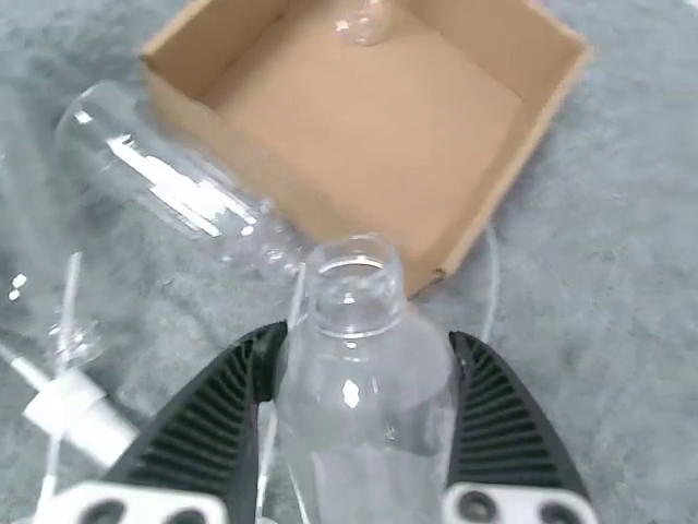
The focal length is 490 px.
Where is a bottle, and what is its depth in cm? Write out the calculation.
Pixel: (366, 379)
Opposite edges: (275, 379), (457, 379)
Size in pixels = 457 - 275 = 182 px
Real size ≈ 4.3 cm
Depth = focal length · real size / size in pixels = 490 · 4.3 / 182 = 11.6 cm
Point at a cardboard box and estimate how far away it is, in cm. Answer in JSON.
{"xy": [400, 139], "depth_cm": 27.2}
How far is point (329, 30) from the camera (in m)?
0.280
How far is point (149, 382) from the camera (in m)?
0.217
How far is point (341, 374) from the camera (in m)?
0.109
